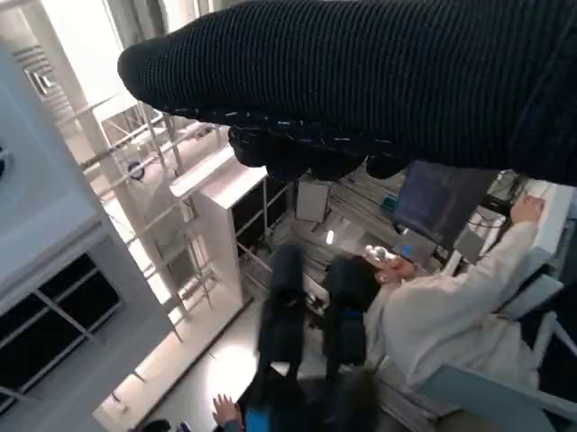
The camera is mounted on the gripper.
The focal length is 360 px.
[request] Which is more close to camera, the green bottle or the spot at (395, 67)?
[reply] Can't see any green bottle.
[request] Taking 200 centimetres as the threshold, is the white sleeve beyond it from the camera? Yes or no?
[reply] No.
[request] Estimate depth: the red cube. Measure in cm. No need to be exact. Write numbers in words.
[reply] Not found.
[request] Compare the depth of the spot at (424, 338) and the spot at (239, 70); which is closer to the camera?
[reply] The spot at (239, 70).
